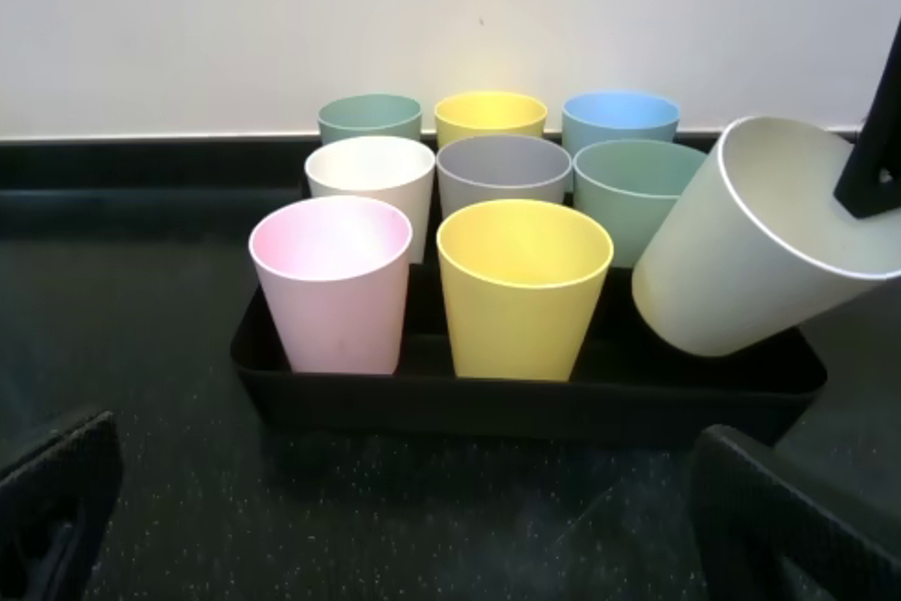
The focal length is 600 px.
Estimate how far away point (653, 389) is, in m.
0.242
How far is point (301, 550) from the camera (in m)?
0.239
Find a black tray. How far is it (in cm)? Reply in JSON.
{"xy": [645, 395], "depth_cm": 24.3}
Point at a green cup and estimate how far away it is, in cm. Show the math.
Location: (378, 106)
Opposite edges: (319, 120), (420, 115)
Apparent size = √((420 − 319)² + (120 − 115)²) = 101 px
Actual size ≈ 7.2 cm
Depth = focal length × actual size / apparent size = 600 × 7.2 / 101 = 42.8 cm
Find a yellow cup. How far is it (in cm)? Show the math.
Location: (526, 251)
Opposite edges: (519, 379), (526, 202)
Apparent size = √((526 − 519)² + (379 − 202)²) = 177 px
Actual size ≈ 8.4 cm
Depth = focal length × actual size / apparent size = 600 × 8.4 / 177 = 28.5 cm
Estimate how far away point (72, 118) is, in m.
0.524
